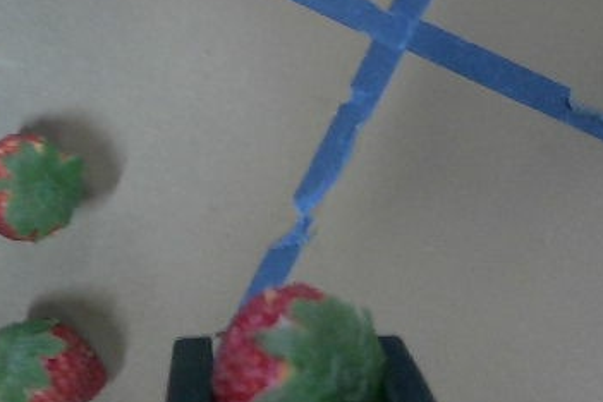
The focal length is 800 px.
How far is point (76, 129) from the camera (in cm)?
24.3
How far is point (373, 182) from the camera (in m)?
0.24
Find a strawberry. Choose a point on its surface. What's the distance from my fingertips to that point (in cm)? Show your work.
Where the fingertips would meet: pixel (290, 387), depth ≈ 16.0 cm
Strawberry: pixel (298, 373), depth ≈ 13.5 cm
Ahead = object depth - fingertip depth = 13.5 - 16.0 = -2.5 cm
Right of the fingertips ≈ -0.1 cm
Down from the fingertips ≈ -1.2 cm
Distance = √(ahead² + right² + down²) = √((-2.5)² + (-0.1)² + (-1.2)²) = 2.8 cm
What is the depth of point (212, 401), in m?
0.14
